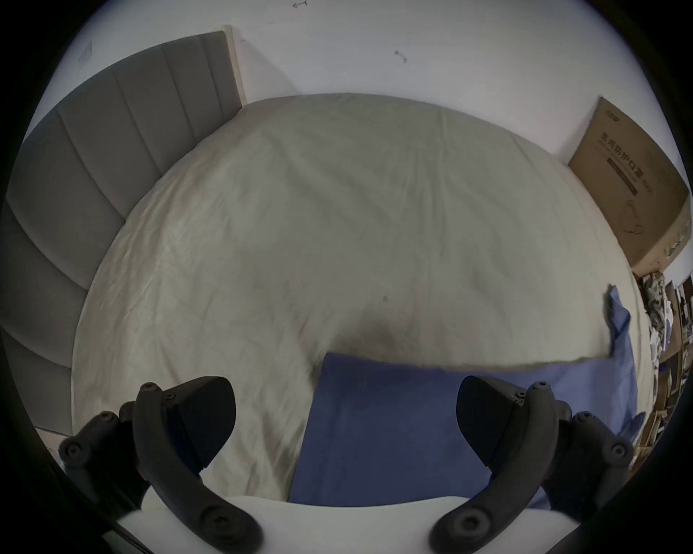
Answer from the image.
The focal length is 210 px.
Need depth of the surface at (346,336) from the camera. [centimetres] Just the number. 15.9
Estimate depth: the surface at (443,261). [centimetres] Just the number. 19.4
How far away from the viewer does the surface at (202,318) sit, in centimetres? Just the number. 16.2
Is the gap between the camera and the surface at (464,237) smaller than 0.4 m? Yes
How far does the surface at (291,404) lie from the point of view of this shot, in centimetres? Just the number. 13.3
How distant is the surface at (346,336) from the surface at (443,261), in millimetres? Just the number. 122
